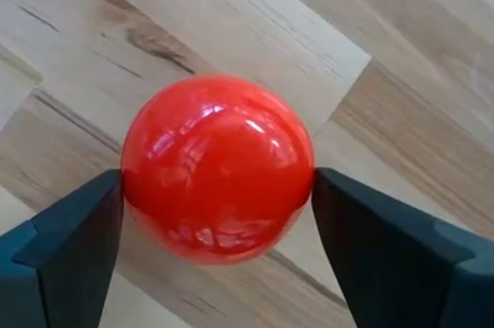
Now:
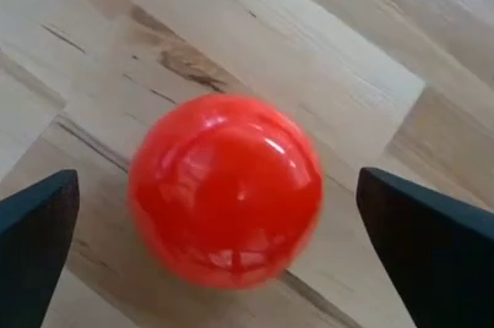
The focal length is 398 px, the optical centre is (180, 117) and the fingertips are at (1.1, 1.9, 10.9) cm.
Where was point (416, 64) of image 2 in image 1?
[363, 39]
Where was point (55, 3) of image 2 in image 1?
out of view
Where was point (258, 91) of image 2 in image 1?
[215, 65]
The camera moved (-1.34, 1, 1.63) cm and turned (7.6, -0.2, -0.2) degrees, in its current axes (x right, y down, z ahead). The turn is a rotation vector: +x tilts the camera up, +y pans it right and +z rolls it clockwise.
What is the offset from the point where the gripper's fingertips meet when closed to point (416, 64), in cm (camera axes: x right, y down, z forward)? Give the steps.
Match in image 1: (363, 39)
Lens distortion: small
With the camera's turn undone = (363, 39) rotated by (-7.6, 0.2, 0.2) degrees = (362, 93)
Shift in x = 362 - 416 = -54 px
Pixels from centre = 362 - 180 = 182 px
Depth = (focal length * move right - pixels from centre * move ahead) / shift = (398 * (-1.34) - 182 * 1.63) / (-54) = (-533.32 - 296.66) / (-54) = -829.98 / (-54) = 15.4 cm
Right of the camera = (x - centre x) * depth / focal length = (416 - 180) * 15.4 / 398 = 9.1 cm
Down from the camera = (y - centre y) * depth / focal length = (64 - 117) * 15.4 / 398 = -2.1 cm
From the fingertips = (right, down, depth) - fingertips = (9.1, -2.1, 15.4) - (1.1, 1.9, 10.9) = (8.0, -4.0, 4.5) cm
If I closed now, would that point be between the fingertips? no
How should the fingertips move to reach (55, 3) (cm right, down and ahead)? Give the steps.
Match in image 1: out of view, so can't triangulate
Depth by eye: about 14.6 cm
Right of the camera = (x - centre x) * depth / focal length = (55 - 180) * 14.6 / 398 = -4.6 cm
Down from the camera = (y - centre y) * depth / focal length = (3 - 117) * 14.6 / 398 = -4.2 cm
From the fingertips = (right, down, depth) - fingertips = (-4.6, -4.2, 14.6) - (1.1, 1.9, 10.9) = (-5.7, -6.1, 3.7) cm
If I closed now, would that point be between the fingertips? no
